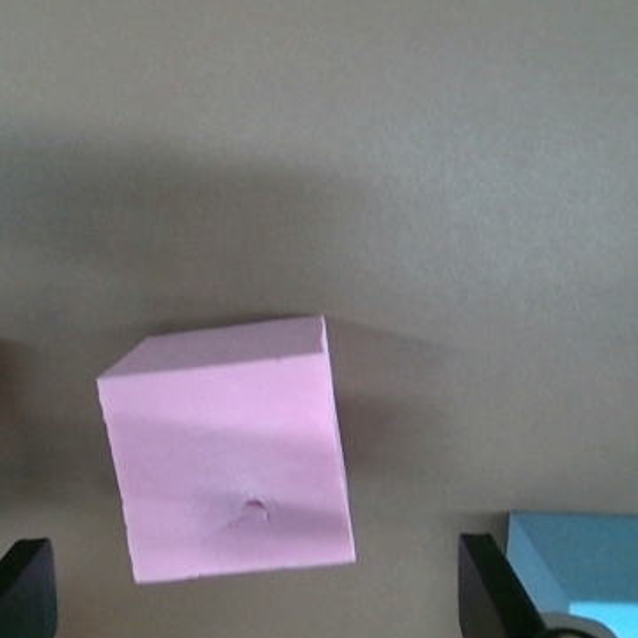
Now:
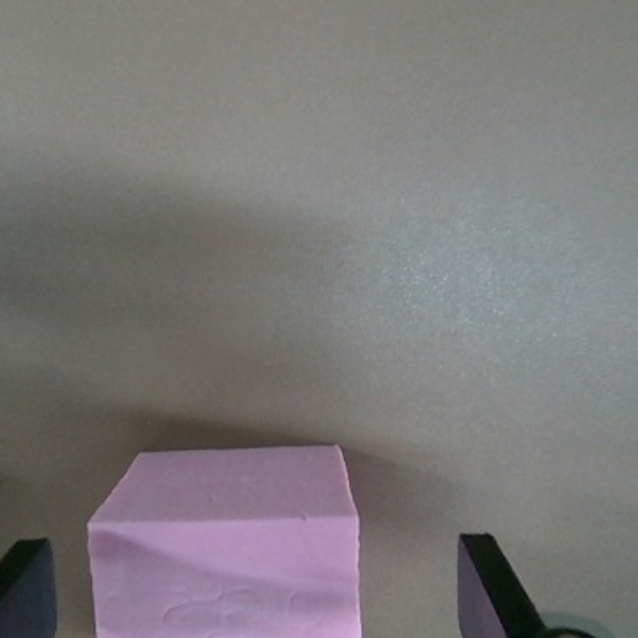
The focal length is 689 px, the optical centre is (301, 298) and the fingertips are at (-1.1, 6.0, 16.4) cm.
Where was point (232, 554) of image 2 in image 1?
[219, 394]
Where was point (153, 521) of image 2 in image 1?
[151, 373]
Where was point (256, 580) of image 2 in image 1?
[243, 413]
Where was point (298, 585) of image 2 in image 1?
[280, 415]
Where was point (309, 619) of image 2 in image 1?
[292, 443]
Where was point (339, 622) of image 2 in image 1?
[319, 444]
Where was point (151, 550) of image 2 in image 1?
[151, 394]
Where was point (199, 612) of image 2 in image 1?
[197, 443]
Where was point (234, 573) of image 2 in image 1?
[223, 408]
